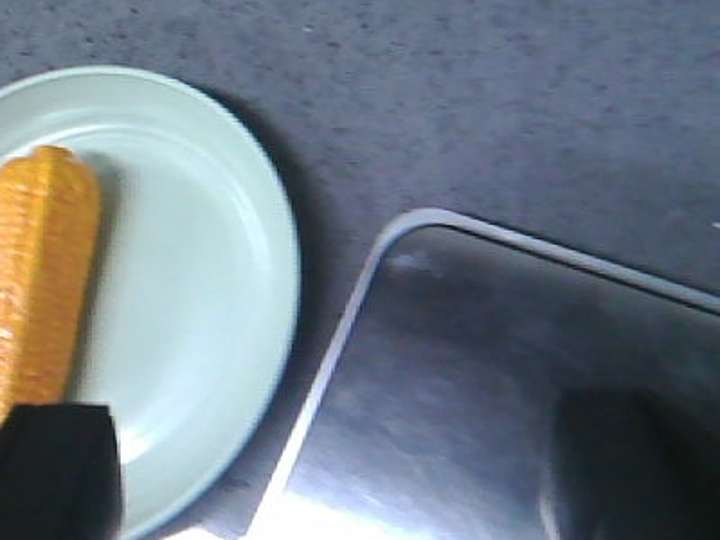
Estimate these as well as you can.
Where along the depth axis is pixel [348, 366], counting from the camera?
About 30.6 cm.
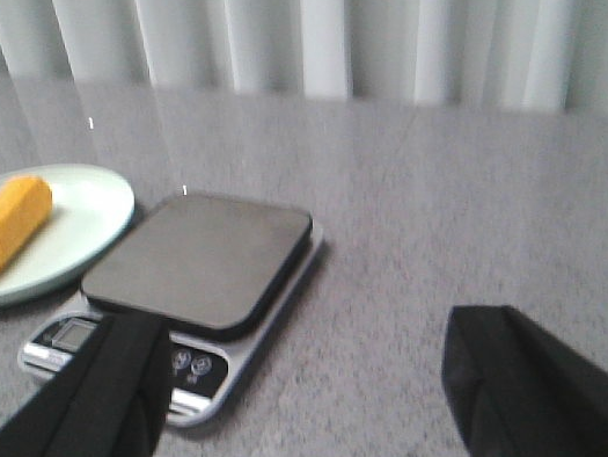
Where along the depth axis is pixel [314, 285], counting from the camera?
About 44.2 cm.
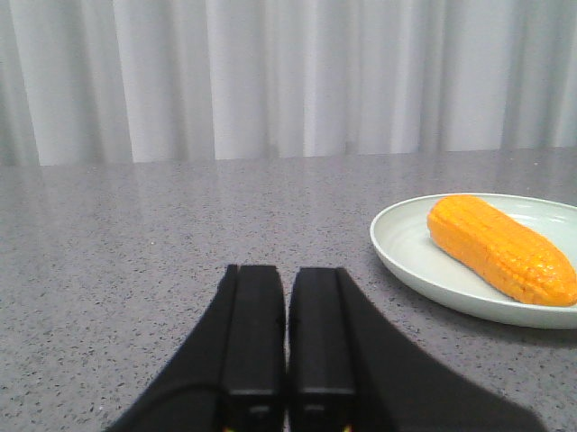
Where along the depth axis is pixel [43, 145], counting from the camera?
About 70.9 cm.
